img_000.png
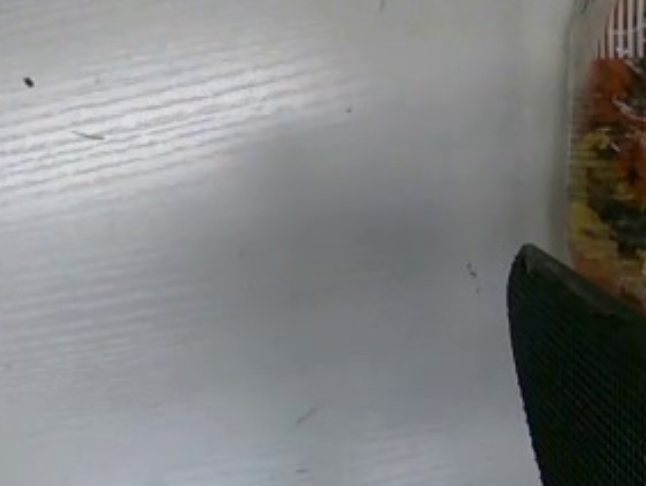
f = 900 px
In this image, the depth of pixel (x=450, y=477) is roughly 34 cm.
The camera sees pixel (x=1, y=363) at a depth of 33 cm.
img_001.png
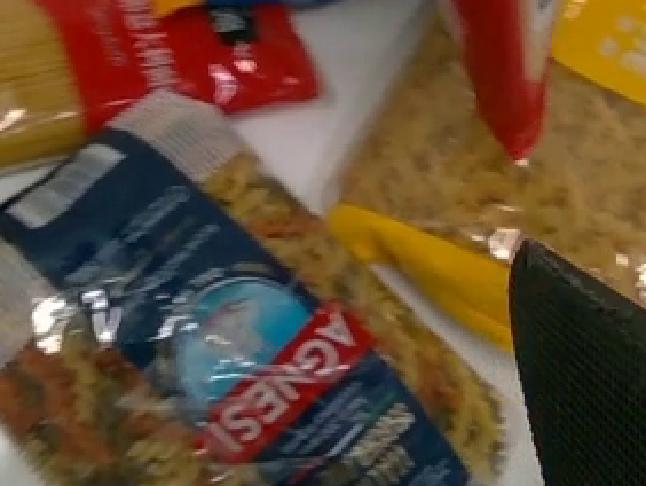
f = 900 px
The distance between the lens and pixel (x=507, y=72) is 28 cm.
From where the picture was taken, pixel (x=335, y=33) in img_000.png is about 32 cm away.
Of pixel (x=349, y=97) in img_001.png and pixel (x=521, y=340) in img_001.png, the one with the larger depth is pixel (x=349, y=97) in img_001.png.
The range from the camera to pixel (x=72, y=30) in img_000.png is 31 cm.
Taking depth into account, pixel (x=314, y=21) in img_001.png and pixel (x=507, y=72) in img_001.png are 16 cm apart.
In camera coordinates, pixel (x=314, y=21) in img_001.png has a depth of 42 cm.
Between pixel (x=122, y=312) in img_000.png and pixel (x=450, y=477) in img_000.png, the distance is 13 cm.
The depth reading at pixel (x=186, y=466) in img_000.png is 33 cm.
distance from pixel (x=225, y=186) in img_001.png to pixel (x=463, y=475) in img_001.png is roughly 13 cm
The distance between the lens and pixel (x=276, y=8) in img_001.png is 39 cm.
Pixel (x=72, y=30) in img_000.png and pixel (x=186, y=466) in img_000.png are 16 cm apart.
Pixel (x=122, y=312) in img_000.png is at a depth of 33 cm.
